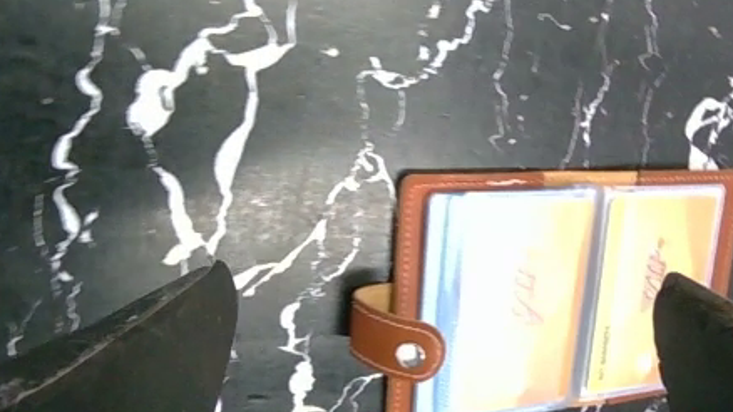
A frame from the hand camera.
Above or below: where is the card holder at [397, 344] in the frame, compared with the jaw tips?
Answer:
Below.
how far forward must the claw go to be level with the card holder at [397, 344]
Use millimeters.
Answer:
Approx. 35 millimeters.
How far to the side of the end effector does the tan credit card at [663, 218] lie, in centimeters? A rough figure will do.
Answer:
Right by 9 centimeters.
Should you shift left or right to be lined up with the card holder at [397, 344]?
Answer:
Left.
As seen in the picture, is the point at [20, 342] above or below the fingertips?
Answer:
Below.
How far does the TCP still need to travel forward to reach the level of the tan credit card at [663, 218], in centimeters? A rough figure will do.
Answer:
Approx. 10 centimeters.
